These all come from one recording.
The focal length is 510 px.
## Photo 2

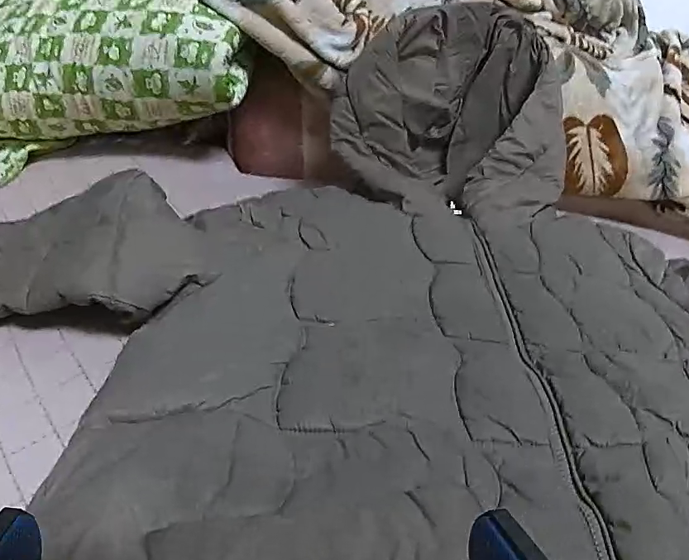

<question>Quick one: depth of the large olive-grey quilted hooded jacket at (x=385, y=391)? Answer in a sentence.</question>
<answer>The large olive-grey quilted hooded jacket at (x=385, y=391) has a depth from the camera of 0.263 metres.</answer>
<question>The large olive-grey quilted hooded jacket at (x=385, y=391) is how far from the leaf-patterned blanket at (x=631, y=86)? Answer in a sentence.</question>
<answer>The actual distance between the leaf-patterned blanket at (x=631, y=86) and the large olive-grey quilted hooded jacket at (x=385, y=391) is close to 0.637 metres.</answer>
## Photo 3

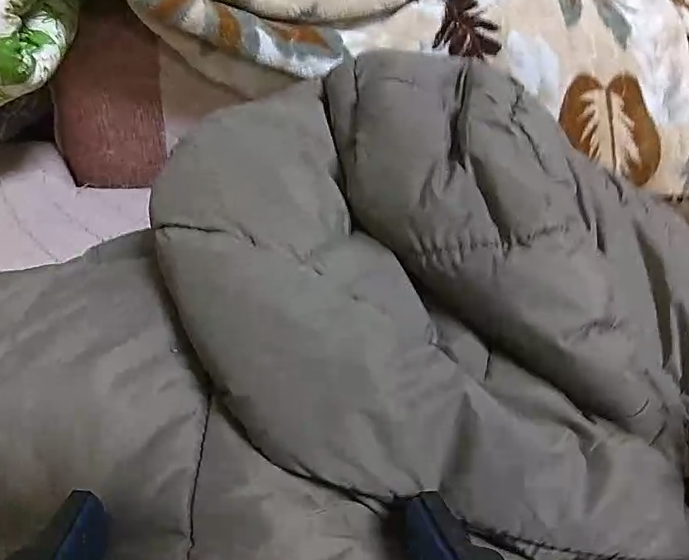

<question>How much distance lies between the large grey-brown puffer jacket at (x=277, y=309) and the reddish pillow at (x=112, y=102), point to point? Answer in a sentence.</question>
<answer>The vector from the large grey-brown puffer jacket at (x=277, y=309) to the reddish pillow at (x=112, y=102) has a length of 0.315 metres.</answer>
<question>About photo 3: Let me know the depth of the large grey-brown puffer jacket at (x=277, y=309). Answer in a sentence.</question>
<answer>Measured from the camera, the large grey-brown puffer jacket at (x=277, y=309) is 0.130 metres away.</answer>
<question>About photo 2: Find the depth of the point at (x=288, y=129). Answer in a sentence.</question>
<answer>From the lens, the point at (x=288, y=129) is about 0.646 metres away.</answer>
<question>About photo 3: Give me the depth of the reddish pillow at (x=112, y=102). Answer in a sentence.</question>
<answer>Looking through the camera, the reddish pillow at (x=112, y=102) is about 0.355 metres away.</answer>
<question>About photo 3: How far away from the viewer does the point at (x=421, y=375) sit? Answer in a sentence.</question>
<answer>Measured from the camera, the point at (x=421, y=375) is 0.121 metres away.</answer>
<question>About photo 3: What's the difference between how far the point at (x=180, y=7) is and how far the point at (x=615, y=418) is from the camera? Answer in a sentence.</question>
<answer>The distance from the camera to the point at (x=180, y=7) minus the distance to the point at (x=615, y=418) comes out to 0.162 metres.</answer>
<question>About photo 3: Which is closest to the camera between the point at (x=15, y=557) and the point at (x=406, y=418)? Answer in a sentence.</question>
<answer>Out of the point at (x=15, y=557) and the point at (x=406, y=418), closest to the camera is the point at (x=15, y=557).</answer>
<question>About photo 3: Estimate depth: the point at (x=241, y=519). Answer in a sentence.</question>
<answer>Measured from the camera, the point at (x=241, y=519) is 0.097 metres away.</answer>
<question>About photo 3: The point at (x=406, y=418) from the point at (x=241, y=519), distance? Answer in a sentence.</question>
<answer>The Euclidean distance from the point at (x=406, y=418) to the point at (x=241, y=519) measures 0.043 metres.</answer>
